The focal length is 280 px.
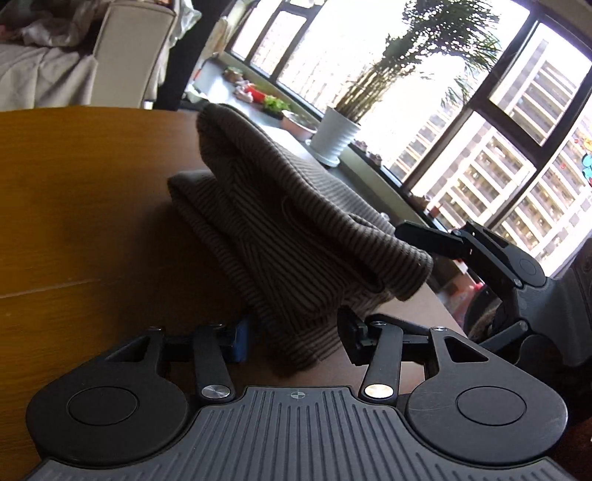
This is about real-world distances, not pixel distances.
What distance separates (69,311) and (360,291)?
6.62 inches

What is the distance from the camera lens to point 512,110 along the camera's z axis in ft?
4.170

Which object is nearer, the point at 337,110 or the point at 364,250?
the point at 364,250

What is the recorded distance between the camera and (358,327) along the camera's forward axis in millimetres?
109

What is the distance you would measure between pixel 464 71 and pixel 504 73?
311 mm

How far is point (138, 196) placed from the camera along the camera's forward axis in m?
0.199

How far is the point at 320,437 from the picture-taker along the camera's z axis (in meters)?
0.048

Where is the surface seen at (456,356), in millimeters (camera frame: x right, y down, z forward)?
(55, 39, 78)

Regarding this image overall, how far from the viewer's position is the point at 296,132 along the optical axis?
222.1cm

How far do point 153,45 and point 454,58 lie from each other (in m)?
1.908

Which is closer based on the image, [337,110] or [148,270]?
[148,270]

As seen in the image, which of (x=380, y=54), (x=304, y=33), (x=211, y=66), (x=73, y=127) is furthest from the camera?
(x=211, y=66)

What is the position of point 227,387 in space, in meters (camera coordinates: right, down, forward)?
(-0.018, 0.038, 0.064)

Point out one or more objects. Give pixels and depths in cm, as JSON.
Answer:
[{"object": "worktop", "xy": [74, 207], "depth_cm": 15.5}]

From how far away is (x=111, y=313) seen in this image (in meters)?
0.128

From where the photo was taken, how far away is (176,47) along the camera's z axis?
3.399ft

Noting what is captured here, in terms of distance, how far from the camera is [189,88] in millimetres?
1618

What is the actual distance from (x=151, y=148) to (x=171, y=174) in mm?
50
